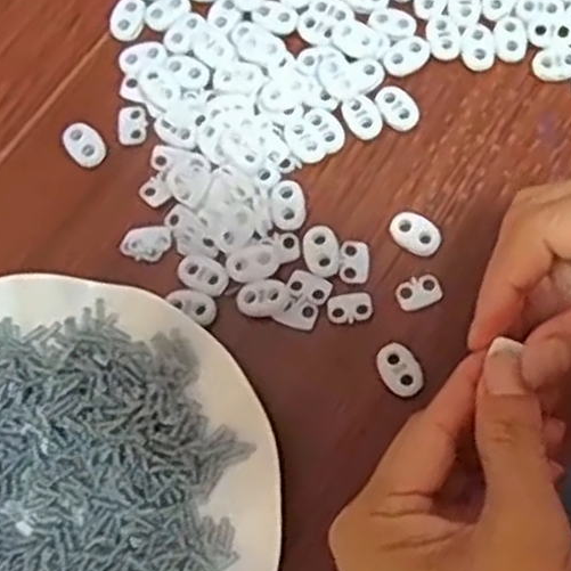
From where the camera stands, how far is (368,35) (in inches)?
15.63

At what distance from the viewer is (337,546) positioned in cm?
26.7

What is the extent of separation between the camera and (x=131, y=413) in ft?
1.152

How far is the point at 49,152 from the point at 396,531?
0.820 ft

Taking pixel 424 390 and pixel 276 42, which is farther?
pixel 276 42

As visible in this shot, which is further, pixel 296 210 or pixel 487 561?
pixel 296 210

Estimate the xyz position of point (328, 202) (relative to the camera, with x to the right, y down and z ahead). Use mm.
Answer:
(19, -37, 384)

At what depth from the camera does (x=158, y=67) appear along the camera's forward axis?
0.410 metres

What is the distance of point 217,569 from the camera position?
33.2 centimetres

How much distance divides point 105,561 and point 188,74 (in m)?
0.214

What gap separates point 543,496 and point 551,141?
0.610 ft

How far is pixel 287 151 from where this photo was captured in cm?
38.9

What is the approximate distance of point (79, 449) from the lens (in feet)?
1.154

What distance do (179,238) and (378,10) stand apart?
5.55 inches

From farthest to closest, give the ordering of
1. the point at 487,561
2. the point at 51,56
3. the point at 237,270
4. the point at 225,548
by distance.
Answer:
the point at 51,56 > the point at 237,270 > the point at 225,548 > the point at 487,561

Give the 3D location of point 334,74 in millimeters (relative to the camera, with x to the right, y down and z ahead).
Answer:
(22, -96, 395)

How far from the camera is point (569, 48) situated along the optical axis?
38.5 cm

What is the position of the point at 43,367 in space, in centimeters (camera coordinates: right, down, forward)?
(-9.7, 3.3, 36.3)

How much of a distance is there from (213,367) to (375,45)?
0.165m

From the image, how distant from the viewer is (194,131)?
39.9 centimetres

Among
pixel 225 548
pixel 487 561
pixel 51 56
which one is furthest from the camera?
pixel 51 56

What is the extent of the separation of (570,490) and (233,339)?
0.195 m

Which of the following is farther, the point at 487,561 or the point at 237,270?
the point at 237,270
